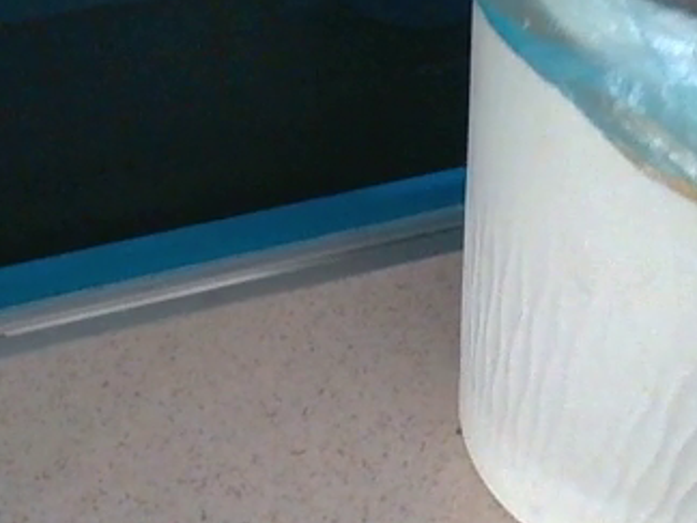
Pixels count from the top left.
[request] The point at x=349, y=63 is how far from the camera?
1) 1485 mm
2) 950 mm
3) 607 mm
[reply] 3
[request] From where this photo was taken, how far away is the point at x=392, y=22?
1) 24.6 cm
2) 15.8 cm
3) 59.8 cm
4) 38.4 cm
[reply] 3
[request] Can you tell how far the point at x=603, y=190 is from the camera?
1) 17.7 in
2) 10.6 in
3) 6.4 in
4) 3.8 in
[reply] 2
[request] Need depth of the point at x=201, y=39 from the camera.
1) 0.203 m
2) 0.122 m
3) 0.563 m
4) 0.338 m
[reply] 3
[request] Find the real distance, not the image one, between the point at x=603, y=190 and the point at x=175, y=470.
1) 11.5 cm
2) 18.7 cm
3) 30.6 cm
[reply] 3
